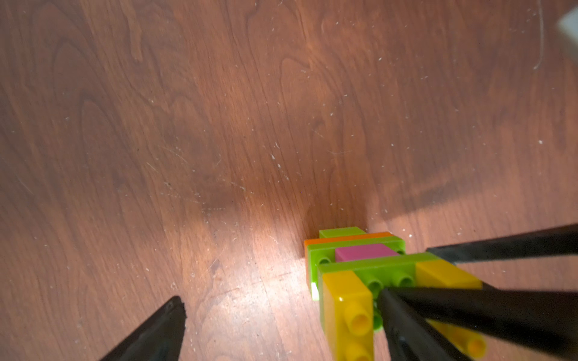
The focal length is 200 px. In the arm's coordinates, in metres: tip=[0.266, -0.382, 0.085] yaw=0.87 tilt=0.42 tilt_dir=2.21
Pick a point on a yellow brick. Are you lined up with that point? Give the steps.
Yellow brick: pixel (348, 298)
Spot straight below the gripper: (275, 246)
Error right in the image ≈ 0.022 m
Error up in the image ≈ 0.013 m, after correcting for the viewing angle (in raw pixels, the point is below the landing spot)
Image right, in the arm's axes = (cos(yaw), sin(yaw)) = (cos(0.87), sin(0.87)) = (0.645, 0.764)
Image up, in the arm's axes = (-sin(yaw), cos(yaw)) = (-0.764, 0.645)
Move = error right * image right + error up * image up = 0.022 * (0.645, 0.764) + 0.013 * (-0.764, 0.645) = (0.004, 0.025) m
Goal = tip + move = (0.266, -0.382) + (0.004, 0.025) = (0.270, -0.357) m
Distance to move = sqrt(0.004^2 + 0.025^2) = 0.025 m
Lined up (within 0.02 m)? 0.025 >= 0.02, so no
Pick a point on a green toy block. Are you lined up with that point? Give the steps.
Green toy block: pixel (320, 254)
Spot straight below the gripper: (275, 246)
Error right in the image ≈ 0.025 m
Error up in the image ≈ 0.009 m, after correcting for the viewing angle (in raw pixels, the point is below the landing spot)
Image right, in the arm's axes = (cos(yaw), sin(yaw)) = (cos(0.87), sin(0.87)) = (0.645, 0.764)
Image up, in the arm's axes = (-sin(yaw), cos(yaw)) = (-0.764, 0.645)
Move = error right * image right + error up * image up = 0.025 * (0.645, 0.764) + 0.009 * (-0.764, 0.645) = (0.009, 0.025) m
Goal = tip + move = (0.266, -0.382) + (0.009, 0.025) = (0.275, -0.357) m
Distance to move = sqrt(0.009^2 + 0.025^2) = 0.027 m
Lined up (within 0.02 m)? 0.027 >= 0.02, so no
